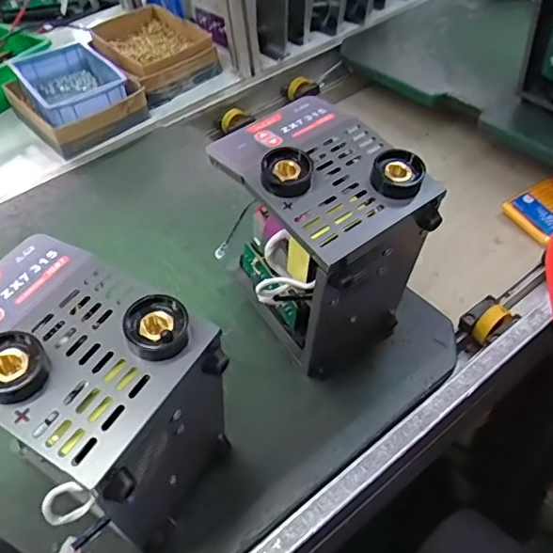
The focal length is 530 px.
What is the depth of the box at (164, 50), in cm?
96.0
